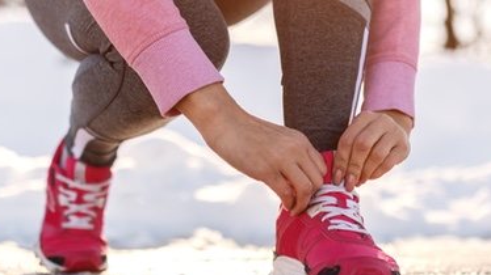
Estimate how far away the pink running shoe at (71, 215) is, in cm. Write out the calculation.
Edge pixels: (65, 142), (56, 272)
Real size across the line of sight ≈ 20.5 cm
Size in the image = √((65 − 56)² + (272 − 142)²) = 130 px
Focal length ≈ 1250 px
Depth = focal length × real size ÷ size in the image = 1250 × 20.5 ÷ 130 = 197.1 cm
